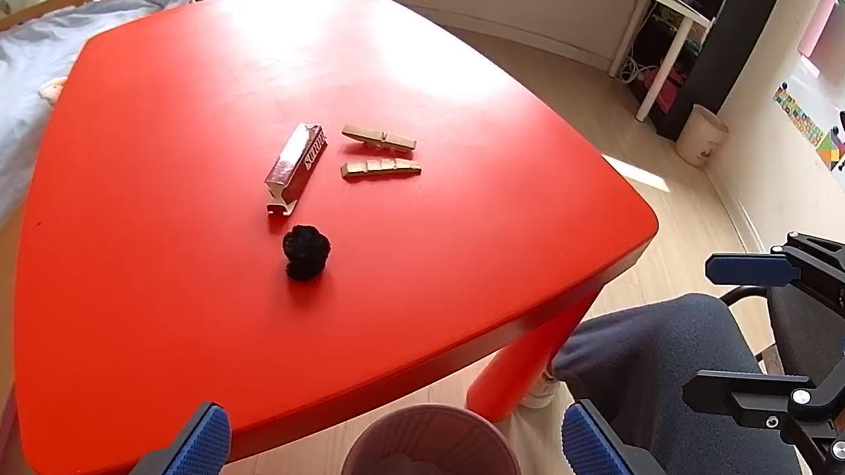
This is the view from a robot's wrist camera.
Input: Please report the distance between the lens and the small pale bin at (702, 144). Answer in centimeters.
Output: It's about 125.9 cm away.
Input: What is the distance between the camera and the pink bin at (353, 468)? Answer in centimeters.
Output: Roughly 43.9 cm.
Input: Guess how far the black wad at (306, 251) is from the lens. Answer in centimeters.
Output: 22.6 cm, roughly.
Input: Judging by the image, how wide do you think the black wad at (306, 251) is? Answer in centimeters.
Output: That'd be about 2.6 cm.
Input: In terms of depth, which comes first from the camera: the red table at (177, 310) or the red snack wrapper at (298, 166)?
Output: That's the red table.
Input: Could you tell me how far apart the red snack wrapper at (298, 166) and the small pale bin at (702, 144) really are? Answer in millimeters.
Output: roughly 1723 mm
